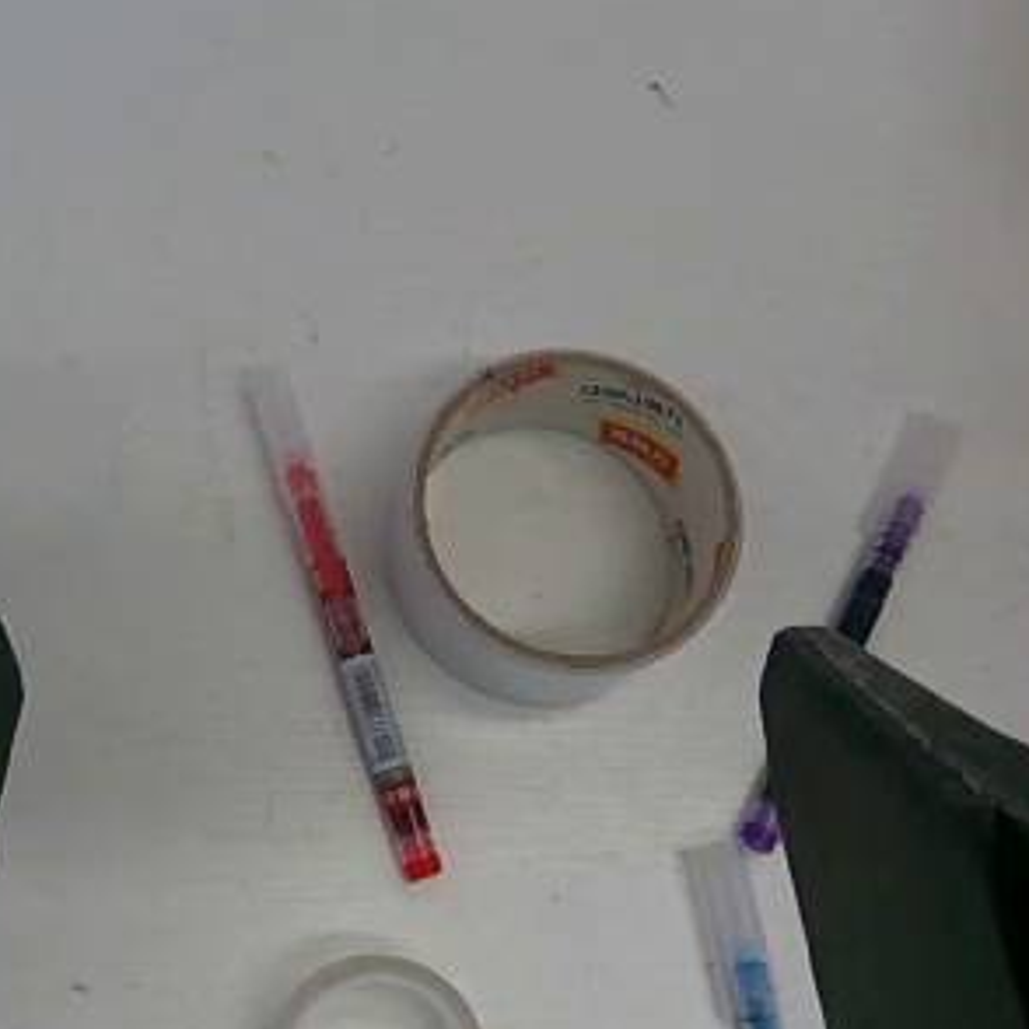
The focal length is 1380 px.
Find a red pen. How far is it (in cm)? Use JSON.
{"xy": [369, 705], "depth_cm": 35.1}
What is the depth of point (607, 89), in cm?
43.2
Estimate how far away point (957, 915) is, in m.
0.096
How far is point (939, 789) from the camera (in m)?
0.099
